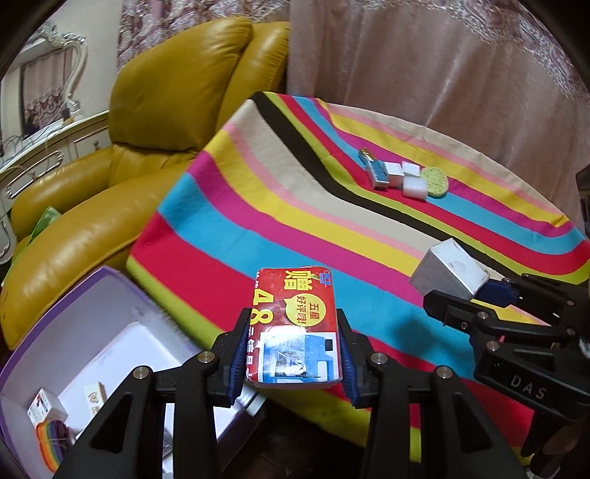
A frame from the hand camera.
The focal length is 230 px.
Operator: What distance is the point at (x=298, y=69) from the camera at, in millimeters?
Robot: About 411 mm.
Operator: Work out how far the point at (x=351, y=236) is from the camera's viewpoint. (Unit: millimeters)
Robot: About 309 mm.
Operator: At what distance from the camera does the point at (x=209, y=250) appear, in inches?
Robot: About 10.3 in.
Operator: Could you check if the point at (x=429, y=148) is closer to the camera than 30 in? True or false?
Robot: True.
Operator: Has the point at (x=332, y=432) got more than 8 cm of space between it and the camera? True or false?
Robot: True.
